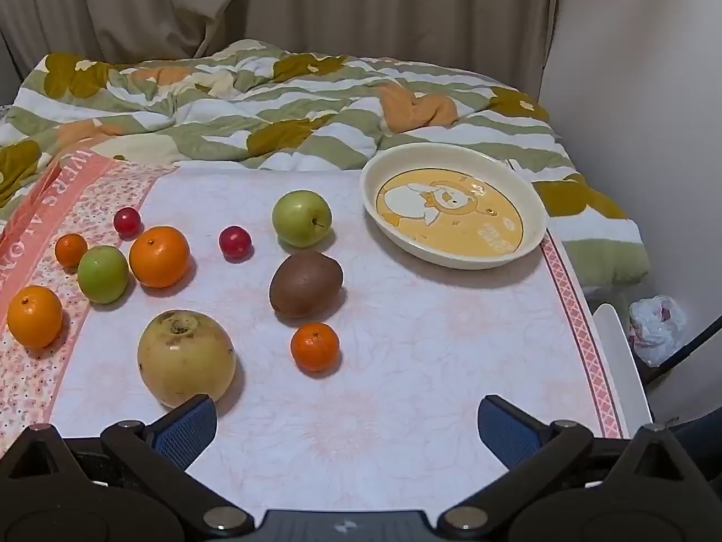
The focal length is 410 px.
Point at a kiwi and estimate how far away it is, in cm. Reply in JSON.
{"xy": [309, 279], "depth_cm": 32.3}
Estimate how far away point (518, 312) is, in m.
0.352
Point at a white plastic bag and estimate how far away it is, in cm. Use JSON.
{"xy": [657, 318], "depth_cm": 68.0}
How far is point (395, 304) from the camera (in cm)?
35.5
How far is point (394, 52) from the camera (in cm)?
131.7
